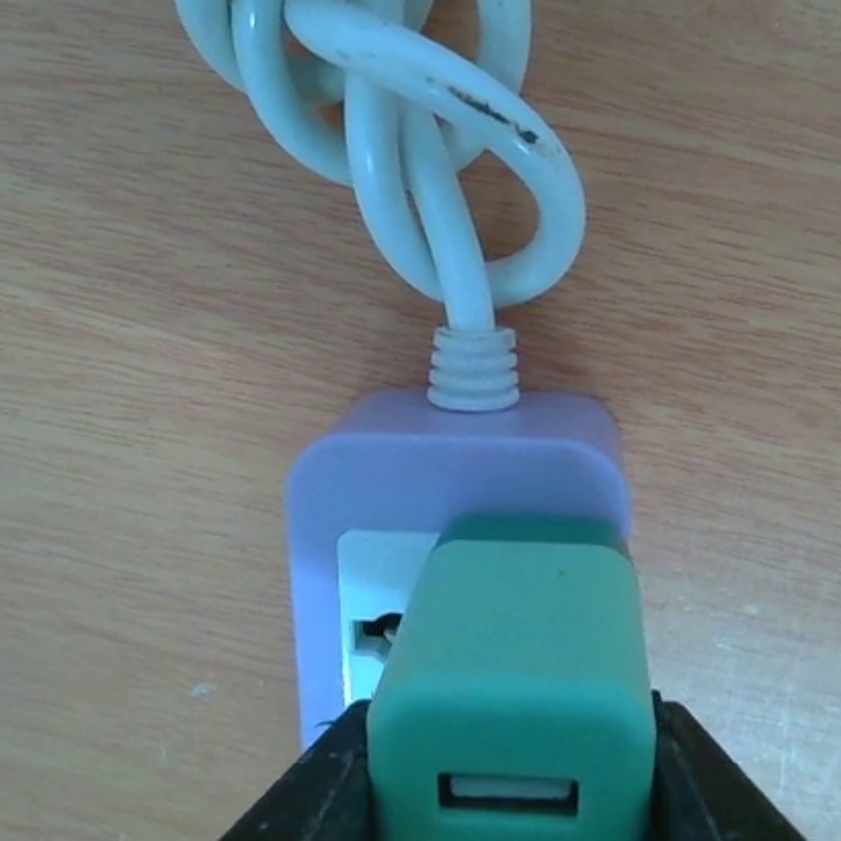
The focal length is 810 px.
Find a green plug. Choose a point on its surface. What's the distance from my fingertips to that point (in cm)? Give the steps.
Where the fingertips would meet: pixel (517, 745), depth ≈ 9.5 cm
Green plug: pixel (511, 718), depth ≈ 7.4 cm
Ahead = object depth - fingertip depth = 7.4 - 9.5 = -2.1 cm
Right of the fingertips ≈ -0.1 cm
Down from the fingertips ≈ -1.0 cm
Straight-line distance = √(ahead² + right² + down²) = √((-2.1)² + (-0.1)² + (-1.0)²) = 2.3 cm
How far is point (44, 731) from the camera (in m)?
0.167
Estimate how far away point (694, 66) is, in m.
0.121
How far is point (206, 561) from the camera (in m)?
0.152
